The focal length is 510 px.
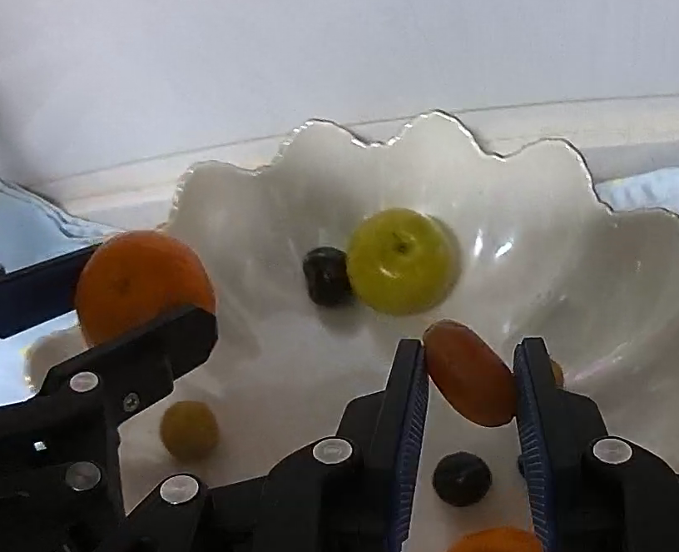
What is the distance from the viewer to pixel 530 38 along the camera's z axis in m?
0.21

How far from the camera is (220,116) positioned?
0.888 feet

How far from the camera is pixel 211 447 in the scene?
0.728ft

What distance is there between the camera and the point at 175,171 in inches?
11.95

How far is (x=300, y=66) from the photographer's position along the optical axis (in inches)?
9.49

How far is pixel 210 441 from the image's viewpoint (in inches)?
8.67

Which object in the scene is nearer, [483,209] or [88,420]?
[88,420]

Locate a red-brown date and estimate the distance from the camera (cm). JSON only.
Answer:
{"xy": [469, 373], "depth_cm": 11.1}

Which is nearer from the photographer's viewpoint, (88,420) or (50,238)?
(88,420)

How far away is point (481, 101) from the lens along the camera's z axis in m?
0.24

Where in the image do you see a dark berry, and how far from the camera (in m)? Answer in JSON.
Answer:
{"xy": [326, 277], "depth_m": 0.246}

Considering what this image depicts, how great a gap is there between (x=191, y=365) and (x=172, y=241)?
4.0 cm

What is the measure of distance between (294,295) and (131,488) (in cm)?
12.7

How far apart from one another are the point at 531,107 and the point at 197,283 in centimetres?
19.1

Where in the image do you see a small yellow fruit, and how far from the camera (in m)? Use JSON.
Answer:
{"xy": [189, 427], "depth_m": 0.218}

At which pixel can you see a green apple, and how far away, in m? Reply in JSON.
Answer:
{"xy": [401, 261], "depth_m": 0.216}

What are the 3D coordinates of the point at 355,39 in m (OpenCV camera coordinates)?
(0.004, -0.111, 0.226)

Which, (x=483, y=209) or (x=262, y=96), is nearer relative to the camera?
(x=483, y=209)

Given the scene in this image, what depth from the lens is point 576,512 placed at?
0.213 feet

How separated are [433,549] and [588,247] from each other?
5.42 inches

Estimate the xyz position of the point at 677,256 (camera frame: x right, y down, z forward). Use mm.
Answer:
(122, -5, 158)
